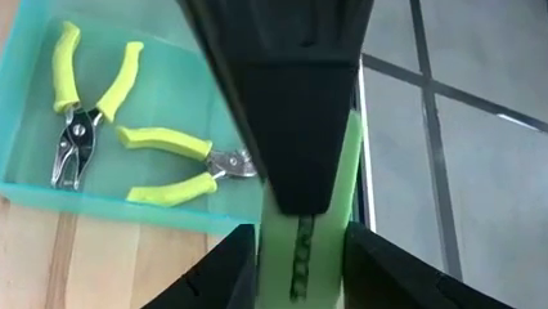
Measured from the camera, the farther of the spot at <246, 196> and the spot at <458, 66> is the spot at <458, 66>.
From the lens, the spot at <26, 66> is about 0.30 m away.
Between the spot at <458, 66> and the spot at <26, 66>, the distance is 2.17 m.
The distance from the spot at <246, 196> to the spot at <398, 168> is 1.42 m.
Looking through the camera, the spot at <318, 263> is about 0.10 m away.
distance from the spot at <318, 263> to the spot at <480, 41> is roughly 2.55 m
Checking the spot at <480, 41> against the spot at <452, 272>, the one with less depth is the spot at <452, 272>.
